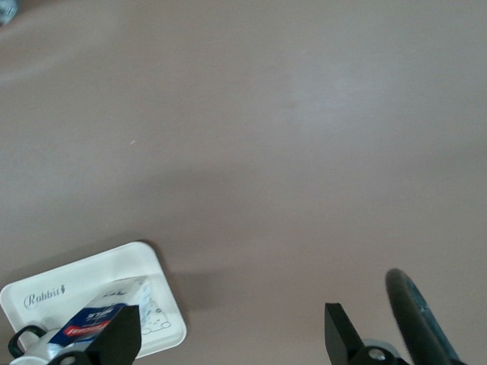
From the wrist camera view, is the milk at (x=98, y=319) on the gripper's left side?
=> yes
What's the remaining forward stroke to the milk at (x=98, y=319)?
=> 0.256 m
